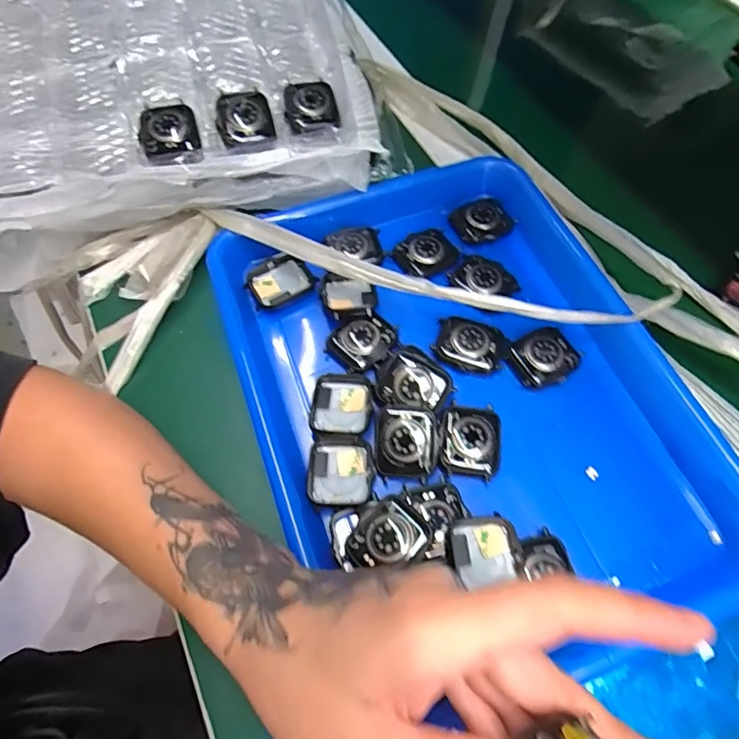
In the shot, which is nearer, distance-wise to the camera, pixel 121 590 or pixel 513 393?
pixel 513 393

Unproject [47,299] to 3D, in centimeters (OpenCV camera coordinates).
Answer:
(-36.2, -7.9, 53.6)

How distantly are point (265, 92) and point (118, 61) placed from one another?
11.3 cm

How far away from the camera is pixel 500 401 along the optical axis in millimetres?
308

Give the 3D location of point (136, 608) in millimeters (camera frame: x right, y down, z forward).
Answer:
(-381, 390, 777)

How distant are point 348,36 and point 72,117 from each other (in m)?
0.22

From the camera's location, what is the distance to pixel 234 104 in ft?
1.11

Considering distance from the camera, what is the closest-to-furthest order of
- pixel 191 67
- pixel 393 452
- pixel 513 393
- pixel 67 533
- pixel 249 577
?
1. pixel 249 577
2. pixel 393 452
3. pixel 513 393
4. pixel 191 67
5. pixel 67 533

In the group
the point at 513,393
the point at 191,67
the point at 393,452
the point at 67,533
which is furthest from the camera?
the point at 67,533

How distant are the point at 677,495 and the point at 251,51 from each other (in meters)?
0.42

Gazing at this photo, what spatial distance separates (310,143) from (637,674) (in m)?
0.37

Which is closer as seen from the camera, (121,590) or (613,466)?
(613,466)

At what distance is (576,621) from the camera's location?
0.470 feet

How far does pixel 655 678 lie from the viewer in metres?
0.24

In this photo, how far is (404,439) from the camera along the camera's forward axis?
0.28m

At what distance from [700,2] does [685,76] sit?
0.422ft

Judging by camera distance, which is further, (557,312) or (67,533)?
(67,533)

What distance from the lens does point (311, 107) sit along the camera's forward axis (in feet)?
1.10

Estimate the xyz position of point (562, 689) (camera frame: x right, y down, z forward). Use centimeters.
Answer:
(6.5, 10.8, 16.1)

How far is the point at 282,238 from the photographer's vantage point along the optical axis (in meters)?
0.32

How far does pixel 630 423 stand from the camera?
0.981ft

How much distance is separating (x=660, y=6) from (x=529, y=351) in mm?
587

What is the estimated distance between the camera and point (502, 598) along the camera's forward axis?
0.15 meters
